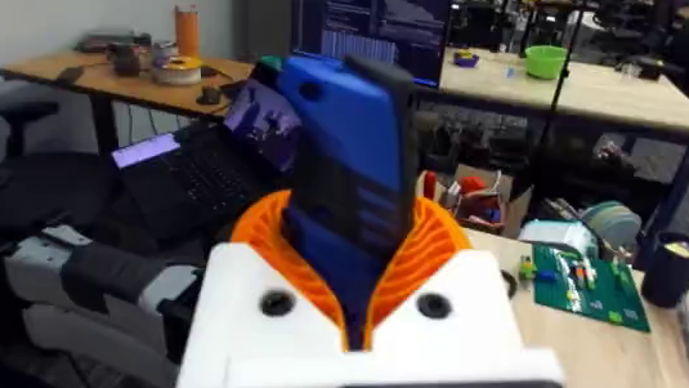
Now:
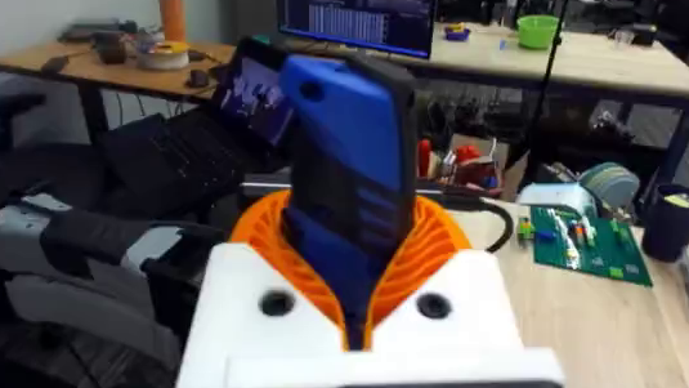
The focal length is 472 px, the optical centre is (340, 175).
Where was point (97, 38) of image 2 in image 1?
[111, 49]
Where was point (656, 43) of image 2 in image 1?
[662, 77]
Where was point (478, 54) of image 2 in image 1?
[485, 81]
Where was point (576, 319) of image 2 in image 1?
[574, 363]
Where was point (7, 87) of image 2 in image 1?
[21, 94]
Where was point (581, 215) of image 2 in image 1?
[582, 256]
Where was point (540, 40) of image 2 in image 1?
[547, 70]
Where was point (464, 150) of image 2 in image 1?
[469, 181]
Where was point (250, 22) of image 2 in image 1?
[263, 43]
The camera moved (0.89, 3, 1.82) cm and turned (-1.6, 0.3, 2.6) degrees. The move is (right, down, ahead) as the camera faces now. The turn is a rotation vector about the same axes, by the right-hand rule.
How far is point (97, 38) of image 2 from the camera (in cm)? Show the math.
Match in image 1: (111, 49)
Lens distortion: small
With the camera's turn undone = (111, 49) rotated by (1.6, -0.3, -2.6) degrees = (100, 45)
Parallax in y = 45 - 38 = 7 px, too small to triangulate
Depth ≈ 190.6 cm
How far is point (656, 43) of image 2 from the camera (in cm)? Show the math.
Match in image 1: (662, 77)
Lens distortion: small
With the camera's turn undone = (662, 77) rotated by (1.6, -0.3, -2.6) degrees = (655, 49)
Parallax in y = 49 - 43 = 6 px, too small to triangulate
Depth ≈ 247.2 cm
